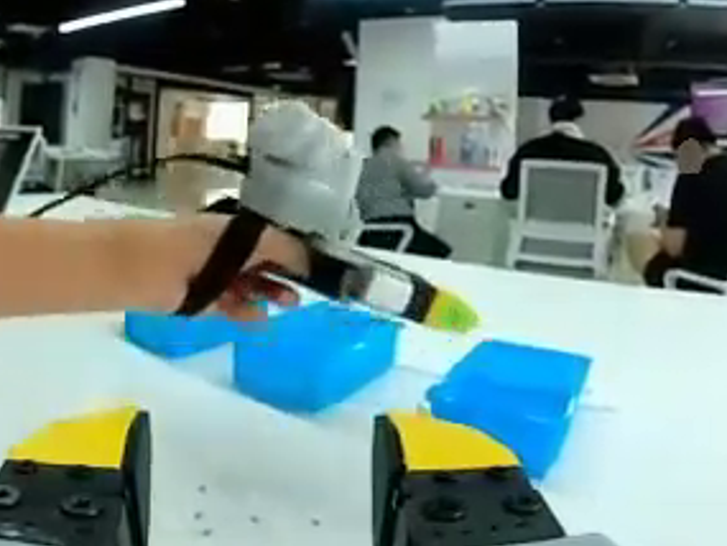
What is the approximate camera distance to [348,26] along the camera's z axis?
456.8 cm

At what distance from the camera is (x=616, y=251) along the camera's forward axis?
2.51m

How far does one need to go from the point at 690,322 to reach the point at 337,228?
0.74m

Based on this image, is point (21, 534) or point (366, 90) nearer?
point (21, 534)

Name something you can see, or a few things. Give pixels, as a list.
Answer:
- bins (312, 358)

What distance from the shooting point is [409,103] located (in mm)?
4538

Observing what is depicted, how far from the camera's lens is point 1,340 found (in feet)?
1.73

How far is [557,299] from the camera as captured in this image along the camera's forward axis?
945 mm

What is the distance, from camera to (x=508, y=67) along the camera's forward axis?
391.6 centimetres

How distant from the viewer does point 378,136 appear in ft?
10.75

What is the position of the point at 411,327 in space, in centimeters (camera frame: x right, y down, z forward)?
(7.0, 7.9, 76.7)

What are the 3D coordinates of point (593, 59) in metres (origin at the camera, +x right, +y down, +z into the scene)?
(2.455, -2.024, 4.904)

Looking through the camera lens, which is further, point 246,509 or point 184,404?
point 184,404

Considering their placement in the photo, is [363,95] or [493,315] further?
[363,95]

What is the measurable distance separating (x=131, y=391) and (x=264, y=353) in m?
0.14

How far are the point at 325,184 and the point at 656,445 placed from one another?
0.40m

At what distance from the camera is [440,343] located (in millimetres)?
709

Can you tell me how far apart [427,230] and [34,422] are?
9.810 feet
